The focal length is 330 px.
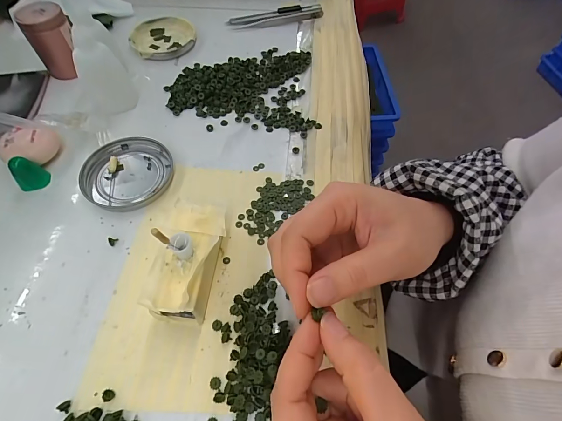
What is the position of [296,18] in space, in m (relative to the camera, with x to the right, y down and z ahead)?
(0.020, -0.259, 0.437)

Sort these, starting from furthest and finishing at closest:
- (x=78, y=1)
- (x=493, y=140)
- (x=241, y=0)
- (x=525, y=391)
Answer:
(x=493, y=140), (x=241, y=0), (x=78, y=1), (x=525, y=391)

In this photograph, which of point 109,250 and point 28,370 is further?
point 109,250

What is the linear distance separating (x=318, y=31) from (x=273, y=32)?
6.3 cm

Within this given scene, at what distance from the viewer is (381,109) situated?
1003 mm

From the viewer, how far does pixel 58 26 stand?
0.334m

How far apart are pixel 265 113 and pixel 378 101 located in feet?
2.563

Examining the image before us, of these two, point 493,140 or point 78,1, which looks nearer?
point 78,1

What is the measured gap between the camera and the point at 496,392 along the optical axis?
0.201 meters

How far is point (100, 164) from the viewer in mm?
307

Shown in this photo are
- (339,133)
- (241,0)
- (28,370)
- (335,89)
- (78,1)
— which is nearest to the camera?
(28,370)

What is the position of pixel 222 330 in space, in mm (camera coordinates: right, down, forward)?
(-41, 84, 227)

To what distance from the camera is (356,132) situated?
33.4 centimetres

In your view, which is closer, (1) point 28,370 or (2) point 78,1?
(1) point 28,370

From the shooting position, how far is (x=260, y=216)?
278mm

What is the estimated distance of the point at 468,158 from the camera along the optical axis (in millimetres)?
341

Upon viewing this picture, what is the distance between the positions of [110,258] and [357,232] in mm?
194

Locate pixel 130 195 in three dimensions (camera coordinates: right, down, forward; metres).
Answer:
(-0.133, -0.013, 0.288)

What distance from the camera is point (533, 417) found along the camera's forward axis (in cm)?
18.1

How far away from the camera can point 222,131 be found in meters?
0.336

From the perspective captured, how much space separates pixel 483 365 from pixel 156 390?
0.692 ft

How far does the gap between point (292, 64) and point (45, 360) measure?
0.362 metres

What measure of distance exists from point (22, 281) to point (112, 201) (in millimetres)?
87
